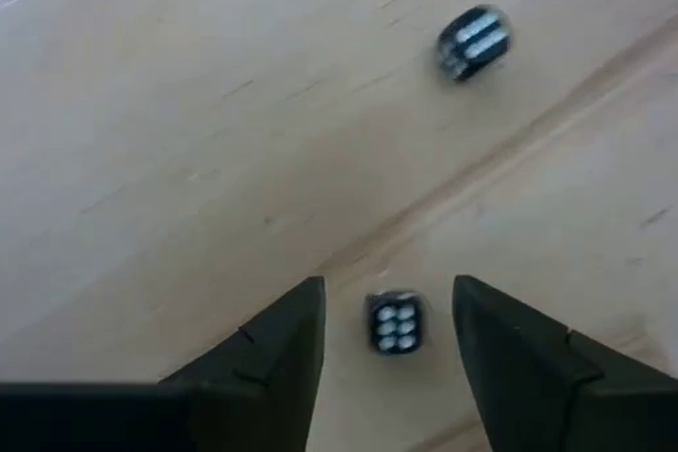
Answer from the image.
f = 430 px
- What's the distance to the small black die seen at (392, 324) from the camera position? A rough figure will do.
- About 11 cm.
